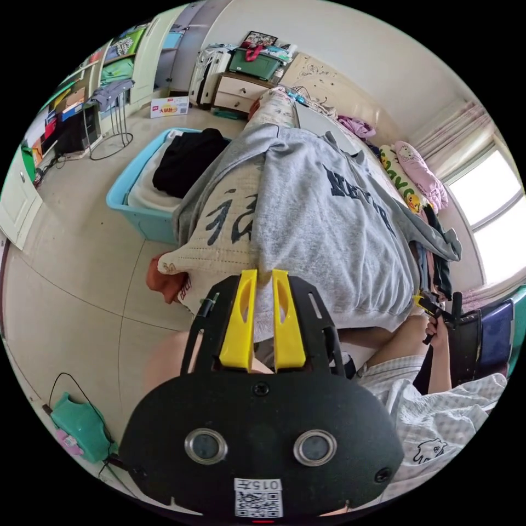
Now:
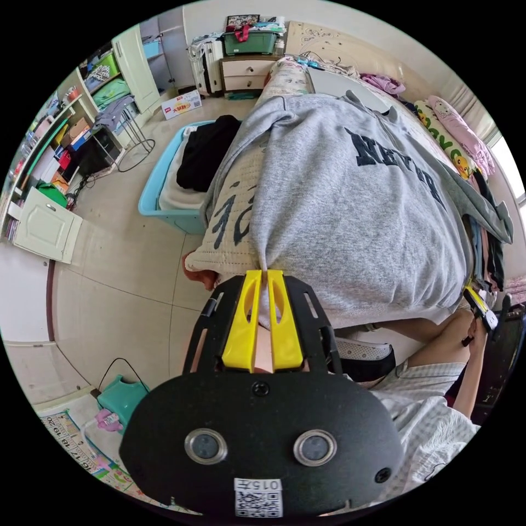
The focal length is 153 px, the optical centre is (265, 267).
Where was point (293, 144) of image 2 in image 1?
[288, 169]
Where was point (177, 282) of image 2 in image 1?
[129, 291]
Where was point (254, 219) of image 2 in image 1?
[259, 220]
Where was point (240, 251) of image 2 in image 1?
[237, 249]
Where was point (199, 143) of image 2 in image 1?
[182, 149]
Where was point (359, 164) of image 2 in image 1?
[333, 194]
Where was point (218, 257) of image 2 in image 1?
[210, 253]
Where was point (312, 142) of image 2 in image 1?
[300, 171]
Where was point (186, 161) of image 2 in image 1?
[165, 163]
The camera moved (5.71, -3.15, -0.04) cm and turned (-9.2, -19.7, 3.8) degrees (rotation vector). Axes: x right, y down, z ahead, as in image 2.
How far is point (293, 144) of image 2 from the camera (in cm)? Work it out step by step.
In image 1: (288, 169)
Lens distortion: too large to triangulate
Depth ~ 17.6 cm
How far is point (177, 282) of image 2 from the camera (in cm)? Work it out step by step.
In image 1: (129, 291)
Lens distortion: too large to triangulate
Depth ~ 64.2 cm
